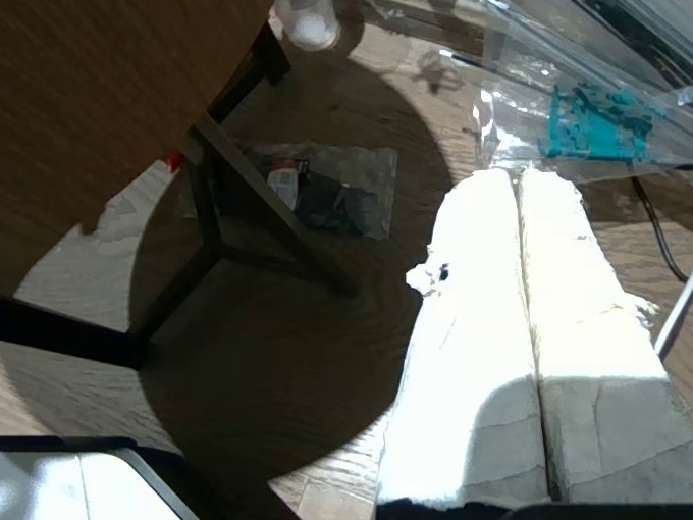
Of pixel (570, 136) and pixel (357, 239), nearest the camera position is pixel (570, 136).
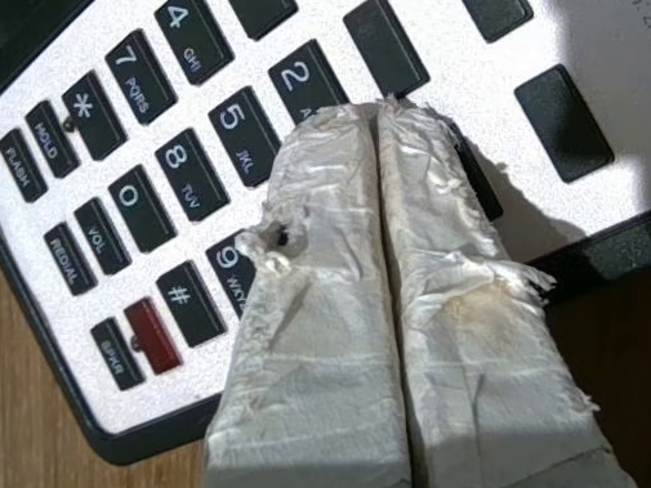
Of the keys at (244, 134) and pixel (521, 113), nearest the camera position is pixel (521, 113).
